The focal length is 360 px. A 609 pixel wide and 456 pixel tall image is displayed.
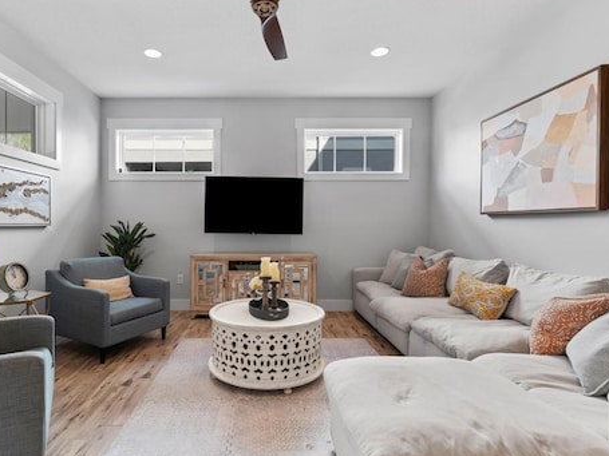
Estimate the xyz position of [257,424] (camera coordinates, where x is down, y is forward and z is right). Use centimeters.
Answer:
(113, 202, -28)

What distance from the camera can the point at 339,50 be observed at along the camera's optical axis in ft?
10.8

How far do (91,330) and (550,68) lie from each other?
406cm

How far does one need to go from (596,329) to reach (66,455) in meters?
2.69

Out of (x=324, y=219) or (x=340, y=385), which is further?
(x=324, y=219)

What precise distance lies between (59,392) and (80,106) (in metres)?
3.06

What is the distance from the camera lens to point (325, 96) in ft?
15.0

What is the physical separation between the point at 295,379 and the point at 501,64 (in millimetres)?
3232

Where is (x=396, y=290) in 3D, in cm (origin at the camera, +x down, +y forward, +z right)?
(67, 392, 95)

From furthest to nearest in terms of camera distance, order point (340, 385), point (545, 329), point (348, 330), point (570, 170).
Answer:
point (348, 330)
point (570, 170)
point (545, 329)
point (340, 385)

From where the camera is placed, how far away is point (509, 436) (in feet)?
4.00

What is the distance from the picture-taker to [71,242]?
11.7 feet

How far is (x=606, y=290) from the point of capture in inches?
88.0

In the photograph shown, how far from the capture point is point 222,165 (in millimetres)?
4480

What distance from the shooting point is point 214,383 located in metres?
2.50

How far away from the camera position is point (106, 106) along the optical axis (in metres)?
4.30

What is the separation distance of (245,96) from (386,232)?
2.49 metres

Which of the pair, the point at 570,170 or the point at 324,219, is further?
the point at 324,219

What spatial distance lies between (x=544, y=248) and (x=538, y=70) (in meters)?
1.36

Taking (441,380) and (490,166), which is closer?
(441,380)

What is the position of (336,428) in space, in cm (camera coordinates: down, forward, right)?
(94, 169, 14)

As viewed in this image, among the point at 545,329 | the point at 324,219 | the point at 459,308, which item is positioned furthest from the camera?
the point at 324,219

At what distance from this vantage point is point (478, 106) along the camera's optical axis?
3.76 metres
